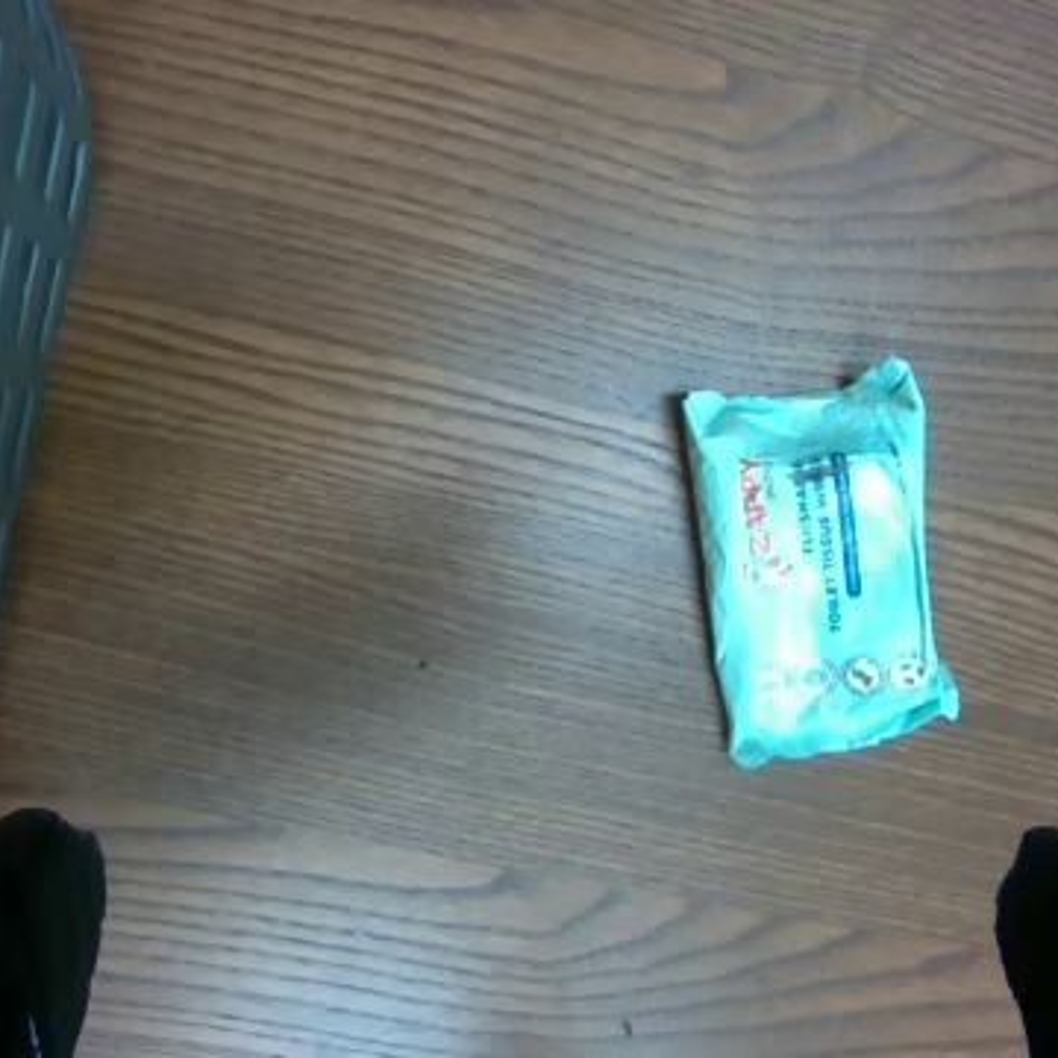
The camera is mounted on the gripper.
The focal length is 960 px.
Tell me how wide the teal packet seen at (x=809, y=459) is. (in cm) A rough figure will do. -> 7 cm.
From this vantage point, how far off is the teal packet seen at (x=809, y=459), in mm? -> 310 mm.
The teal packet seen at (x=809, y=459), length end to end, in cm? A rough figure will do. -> 12 cm.
